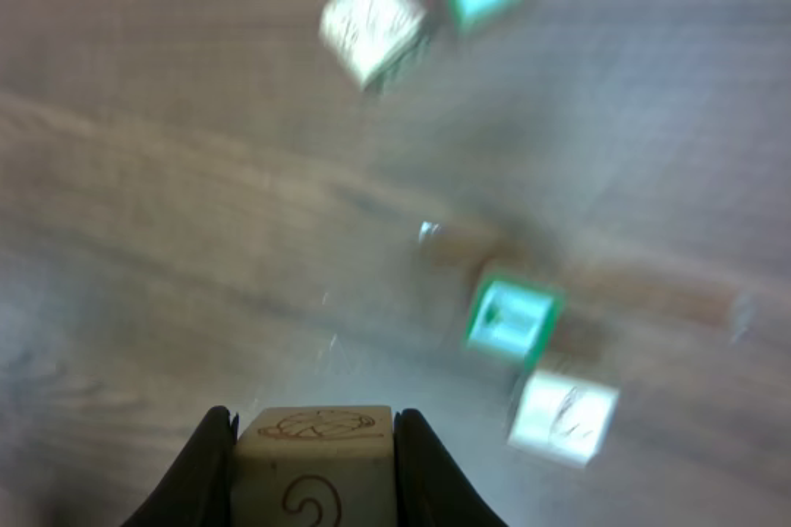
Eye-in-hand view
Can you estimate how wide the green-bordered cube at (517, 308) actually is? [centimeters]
3.0 cm
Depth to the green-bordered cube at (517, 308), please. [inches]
7.1 in
